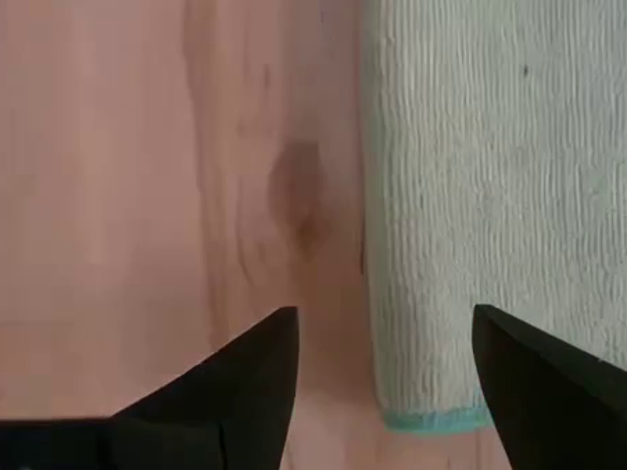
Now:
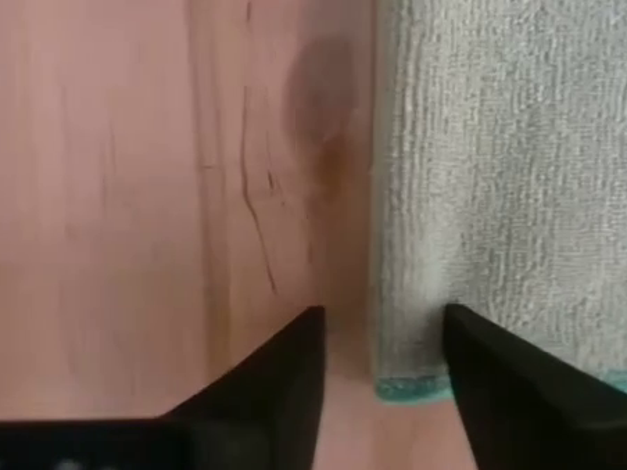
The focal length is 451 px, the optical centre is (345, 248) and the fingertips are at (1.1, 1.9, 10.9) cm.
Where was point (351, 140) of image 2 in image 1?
[320, 217]
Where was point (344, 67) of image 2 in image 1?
[312, 163]
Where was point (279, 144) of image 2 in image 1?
[265, 222]
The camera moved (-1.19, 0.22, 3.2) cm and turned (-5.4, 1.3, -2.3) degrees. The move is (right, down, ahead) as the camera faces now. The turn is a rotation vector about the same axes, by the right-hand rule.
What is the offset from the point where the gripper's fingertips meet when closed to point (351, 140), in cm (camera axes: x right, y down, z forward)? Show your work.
Same point in image 1: (320, 217)
Lens distortion: small
With the camera's turn undone = (320, 217) rotated by (5.4, -1.3, 2.3) degrees = (312, 173)
Shift in x = 312 − 351 = -39 px
Pixels from centre = 312 − 345 = -33 px
Depth = (focal length × move right − pixels from centre × move ahead) / shift = (451 × (-1.19) − (-33) × 3.2) / (-39) = (-536.69 − (-105.6)) / (-39) = -431.09 / (-39) = 11.1 cm
Right of the camera = (x − centre x) × depth / focal length = (351 − 345) × 11.1 / 451 = 0.1 cm
Down from the camera = (y − centre y) × depth / focal length = (140 − 248) × 11.1 / 451 = -2.7 cm
From the fingertips = (right, down, depth) − fingertips = (0.1, -2.7, 11.1) − (1.1, 1.9, 10.9) = (-1.0, -4.6, 0.2) cm
Between the fingers? no
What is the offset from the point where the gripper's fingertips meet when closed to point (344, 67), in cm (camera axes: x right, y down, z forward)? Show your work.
Same point in image 1: (312, 163)
Lens distortion: small
With the camera's turn undone = (312, 163) rotated by (5.4, -1.3, 2.3) degrees = (305, 116)
Shift in y = 116 − 67 = 49 px
Pixels from centre = 116 − 248 = -132 px
Depth = (focal length × move down − pixels from centre × move ahead) / shift = (451 × 0.22 − (-132) × 3.2) / 49 = (99.22 − (-422.4)) / 49 = 521.62 / 49 = 10.6 cm
Right of the camera = (x − centre x) × depth / focal length = (344 − 345) × 10.6 / 451 = 0.0 cm
Down from the camera = (y − centre y) × depth / focal length = (67 − 248) × 10.6 / 451 = -4.3 cm
From the fingertips = (right, down, depth) − fingertips = (0.0, -4.3, 10.6) − (1.1, 1.9, 10.9) = (-1.1, -6.2, -0.3) cm
Between the fingers? no
